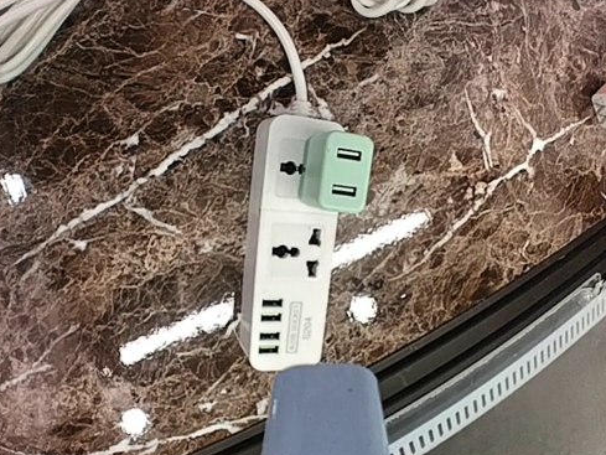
please estimate depth for point (221, 40) -> 250 millimetres
Less than 190 millimetres from the camera: is that where point (169, 347) is? Reply YES or NO. -> NO
Tell me how far into the scene point (46, 399) sits, measured from the camera. -> 242 millimetres
From where the camera sits, does point (335, 301) lie nearer than point (229, 88)? Reply YES or NO. -> NO
At what distance from the camera does point (602, 356) appear? -> 446 millimetres
does the camera sit more than 140 millimetres from point (74, 433)
Reply YES or NO. -> YES
